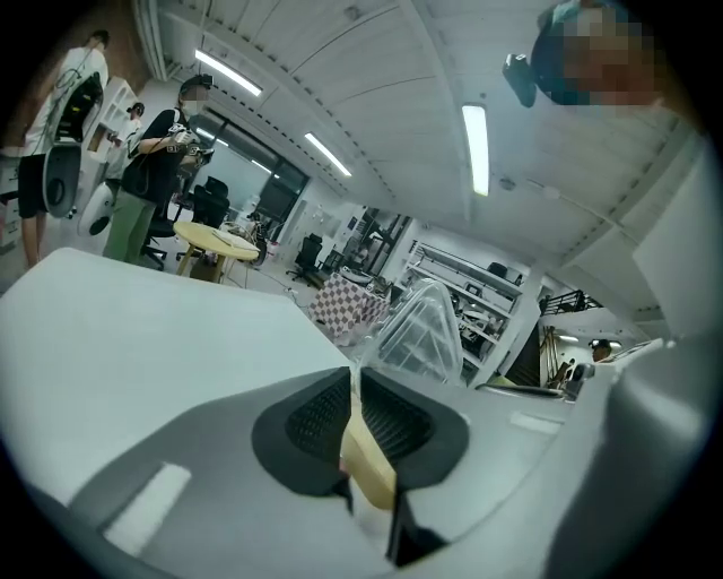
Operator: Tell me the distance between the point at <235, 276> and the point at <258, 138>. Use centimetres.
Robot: 365.5 centimetres.
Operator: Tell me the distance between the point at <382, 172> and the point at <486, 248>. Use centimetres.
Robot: 537.2 centimetres.
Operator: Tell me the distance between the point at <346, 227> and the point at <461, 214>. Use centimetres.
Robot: 350.0 centimetres.
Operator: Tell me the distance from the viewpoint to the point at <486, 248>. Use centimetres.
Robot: 580.3 centimetres.
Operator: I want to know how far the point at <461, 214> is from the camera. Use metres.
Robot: 3.095 metres.
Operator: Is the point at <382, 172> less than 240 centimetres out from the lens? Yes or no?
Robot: No.
